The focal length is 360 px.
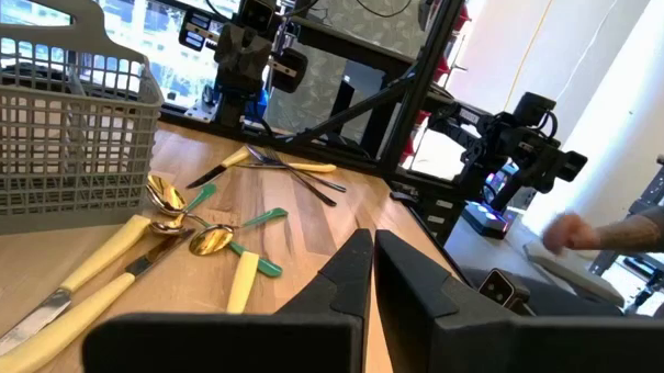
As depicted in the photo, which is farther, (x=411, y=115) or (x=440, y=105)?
(x=440, y=105)

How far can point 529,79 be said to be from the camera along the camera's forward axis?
2756mm

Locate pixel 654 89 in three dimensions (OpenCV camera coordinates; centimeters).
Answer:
(229.2, -69.0, 250.5)

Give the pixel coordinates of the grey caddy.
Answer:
[53, 130]

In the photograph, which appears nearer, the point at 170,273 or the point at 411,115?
the point at 170,273

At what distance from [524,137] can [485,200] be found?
0.27 metres

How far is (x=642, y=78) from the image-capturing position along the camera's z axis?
2577 mm

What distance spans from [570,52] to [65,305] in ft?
10.99

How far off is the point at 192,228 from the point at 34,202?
14.5 centimetres

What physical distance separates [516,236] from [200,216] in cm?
331.0

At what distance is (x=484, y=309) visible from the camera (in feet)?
0.20

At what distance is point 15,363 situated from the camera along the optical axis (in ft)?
0.69

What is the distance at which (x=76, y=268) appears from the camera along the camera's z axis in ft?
1.00

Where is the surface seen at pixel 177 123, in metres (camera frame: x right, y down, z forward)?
(-0.305, -0.125, 0.699)

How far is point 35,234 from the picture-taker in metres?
0.32

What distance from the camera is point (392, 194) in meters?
0.74

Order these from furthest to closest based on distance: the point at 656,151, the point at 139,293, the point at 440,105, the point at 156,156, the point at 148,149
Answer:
the point at 656,151, the point at 440,105, the point at 156,156, the point at 148,149, the point at 139,293

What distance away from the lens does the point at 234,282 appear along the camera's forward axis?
1.125 ft
